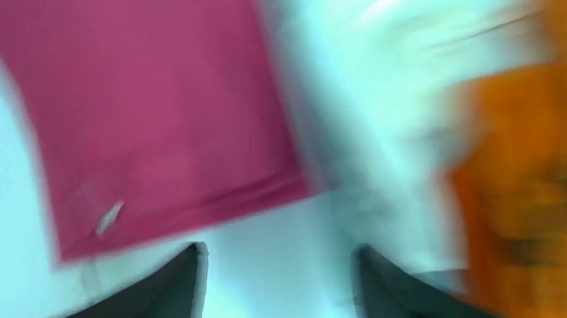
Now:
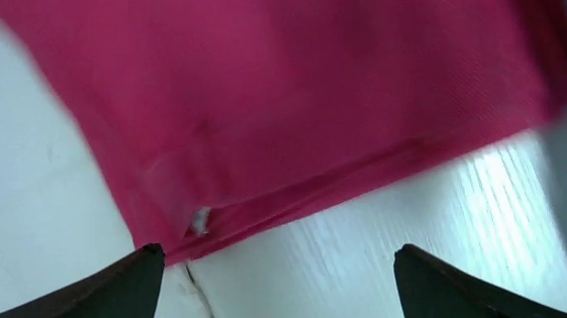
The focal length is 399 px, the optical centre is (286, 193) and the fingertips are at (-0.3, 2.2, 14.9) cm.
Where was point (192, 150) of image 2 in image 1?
[122, 169]
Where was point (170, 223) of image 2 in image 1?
[84, 225]
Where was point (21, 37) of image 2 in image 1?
[20, 86]
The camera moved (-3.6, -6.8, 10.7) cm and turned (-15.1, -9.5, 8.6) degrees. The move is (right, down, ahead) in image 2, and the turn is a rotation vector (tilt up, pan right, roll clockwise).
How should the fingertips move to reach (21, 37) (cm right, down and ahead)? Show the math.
In image 1: (20, 86)
Lens distortion: too large to triangulate
Depth ≈ 23.0 cm
Right of the camera ≈ -15.5 cm
Down from the camera ≈ -9.1 cm
Offset = (right, down, depth) - fingertips = (-15.5, -9.1, 23.0) - (-0.3, 2.2, 14.9) = (-15.2, -11.3, 8.1) cm
Between the fingers? no
